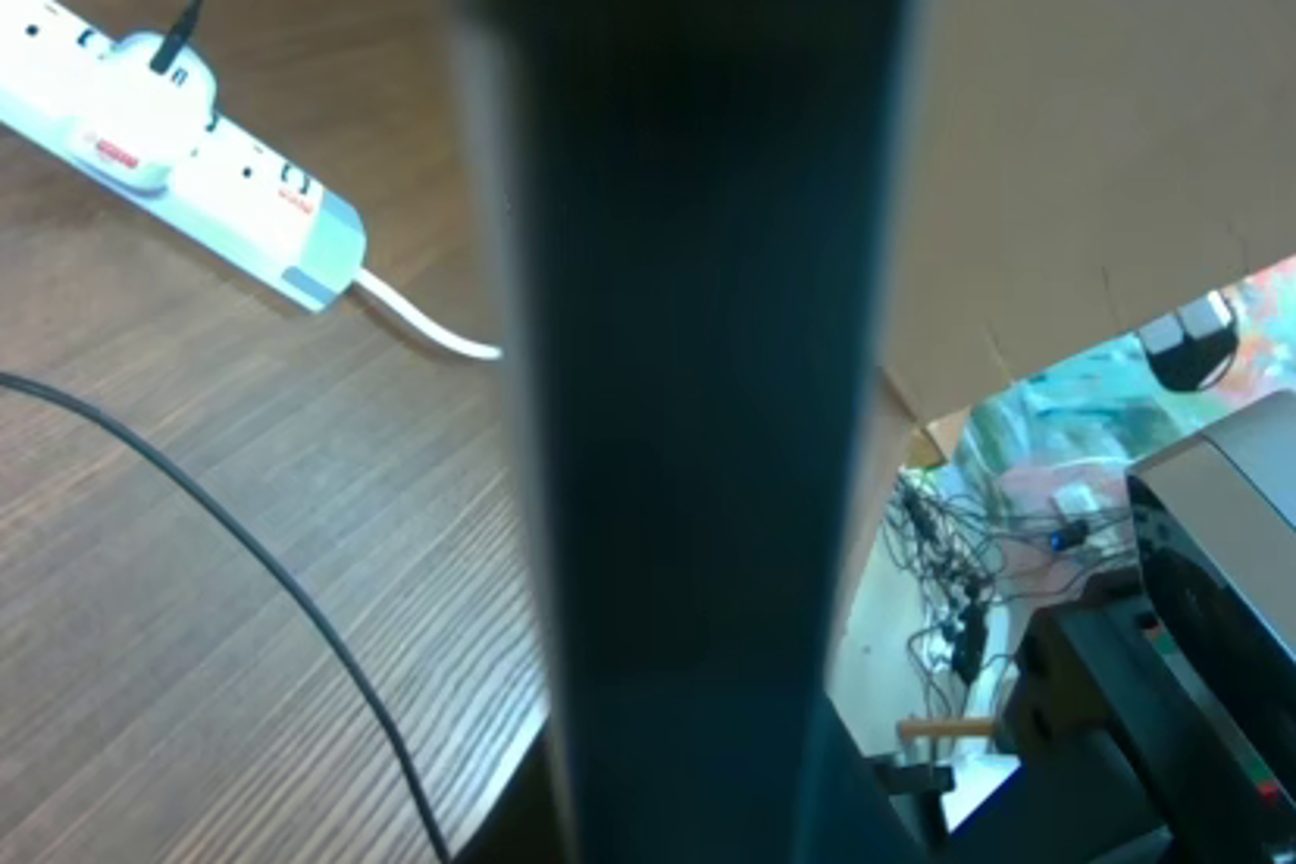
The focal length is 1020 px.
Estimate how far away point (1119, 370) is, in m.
2.304
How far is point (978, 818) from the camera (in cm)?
15.8
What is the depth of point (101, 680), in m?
0.392
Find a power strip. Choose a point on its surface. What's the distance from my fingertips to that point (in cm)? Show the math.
Where the fingertips would meet: at (693, 690), depth: about 9.5 cm
Power strip: at (17, 51), depth: about 44.6 cm
Ahead = object depth - fingertip depth = 44.6 - 9.5 = 35.1 cm
Right of the fingertips: about -30.4 cm
Down from the fingertips: about -15.8 cm
Total distance = sqrt(ahead^2 + right^2 + down^2) = sqrt(35.1^2 + (-30.4)^2 + (-15.8)^2) = 49.0 cm
